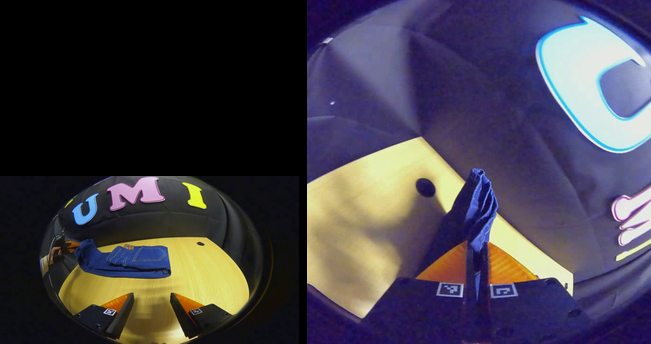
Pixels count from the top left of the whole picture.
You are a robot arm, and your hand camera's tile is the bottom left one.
(1) Work out whether the wooden table at (x=205, y=276) or the spot at (x=103, y=279) is the more distant one.
Solution: the spot at (x=103, y=279)
(2) what is distance of the spot at (x=126, y=254) to the camera
Answer in centimetres.
Solution: 31.9 centimetres
(3) Kindly provide the distance between the spot at (x=106, y=287) and the wooden table at (x=205, y=276). Answer in centimetres.
Solution: 38.3 centimetres
(4) What distance is the spot at (x=94, y=240) from the camera at, in centimetres?
Solution: 56.1 centimetres
